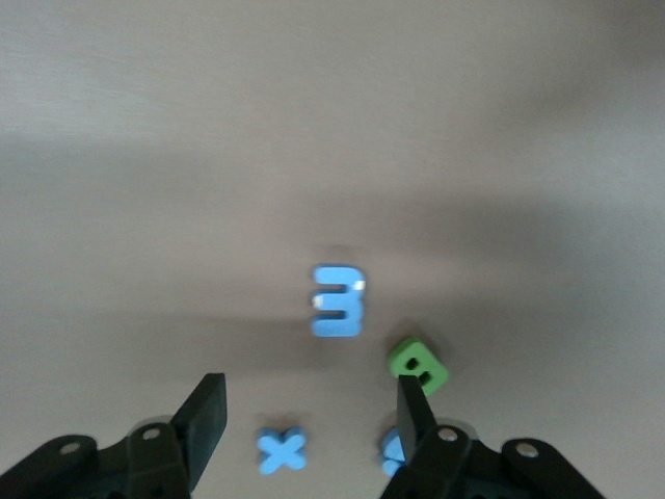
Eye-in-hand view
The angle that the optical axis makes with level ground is 75 deg.
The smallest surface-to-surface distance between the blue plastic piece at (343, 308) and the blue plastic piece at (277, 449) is 5.5 cm.
